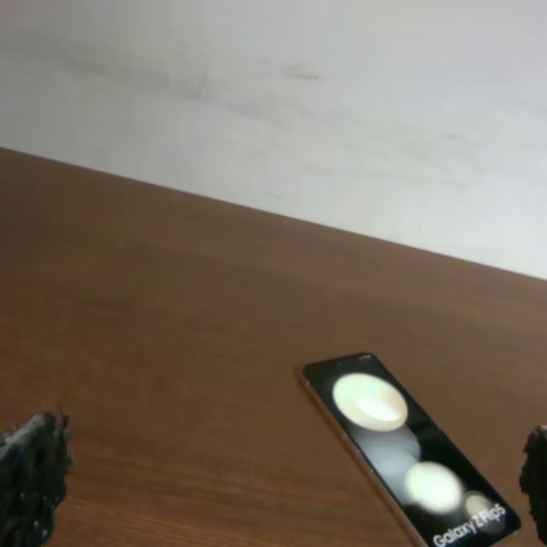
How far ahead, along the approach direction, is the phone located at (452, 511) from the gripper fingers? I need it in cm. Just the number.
13.4
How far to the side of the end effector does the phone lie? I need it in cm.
right: 8.9
